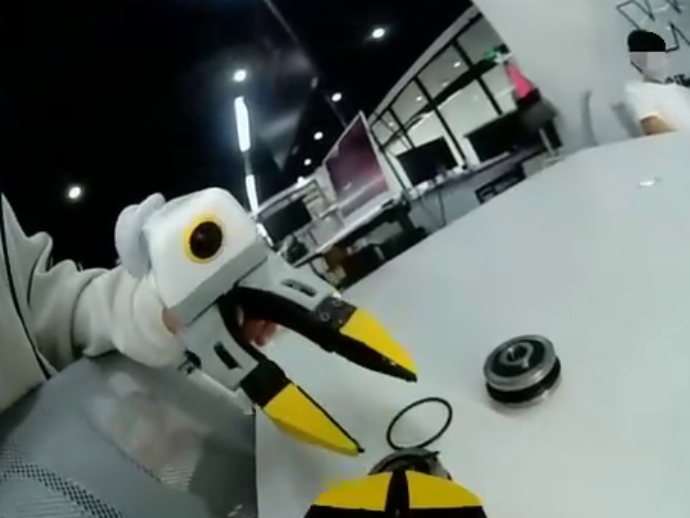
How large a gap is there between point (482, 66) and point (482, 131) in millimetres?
769

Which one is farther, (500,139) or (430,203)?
(500,139)

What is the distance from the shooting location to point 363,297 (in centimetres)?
52.9

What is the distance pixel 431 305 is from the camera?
1.096 feet

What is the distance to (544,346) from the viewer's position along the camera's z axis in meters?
0.141

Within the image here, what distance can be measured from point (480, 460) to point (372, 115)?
16.413 ft

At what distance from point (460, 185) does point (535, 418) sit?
216.6cm

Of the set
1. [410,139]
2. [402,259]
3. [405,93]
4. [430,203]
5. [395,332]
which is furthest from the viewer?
[410,139]

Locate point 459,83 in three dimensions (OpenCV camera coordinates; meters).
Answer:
(1.214, -2.116, 3.192)

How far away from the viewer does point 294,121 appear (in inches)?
30.98

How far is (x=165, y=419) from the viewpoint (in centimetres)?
25.7

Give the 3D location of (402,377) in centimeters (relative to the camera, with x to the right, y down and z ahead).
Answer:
(3.0, 6.2, 15.8)

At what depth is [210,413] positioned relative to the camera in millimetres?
301

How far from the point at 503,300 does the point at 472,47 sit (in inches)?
141.37

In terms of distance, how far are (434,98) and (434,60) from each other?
0.551 meters

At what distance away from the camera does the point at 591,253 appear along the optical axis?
232mm

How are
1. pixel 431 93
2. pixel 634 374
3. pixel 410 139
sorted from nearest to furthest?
pixel 634 374 < pixel 431 93 < pixel 410 139

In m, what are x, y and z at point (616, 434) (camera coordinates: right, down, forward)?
(0.111, 0.069, 0.082)

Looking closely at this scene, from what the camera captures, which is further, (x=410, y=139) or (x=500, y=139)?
(x=410, y=139)

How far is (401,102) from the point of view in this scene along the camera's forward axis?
426.3cm

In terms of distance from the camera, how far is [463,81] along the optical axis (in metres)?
3.116

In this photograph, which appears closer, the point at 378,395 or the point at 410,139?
the point at 378,395

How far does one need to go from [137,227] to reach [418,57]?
399.9cm
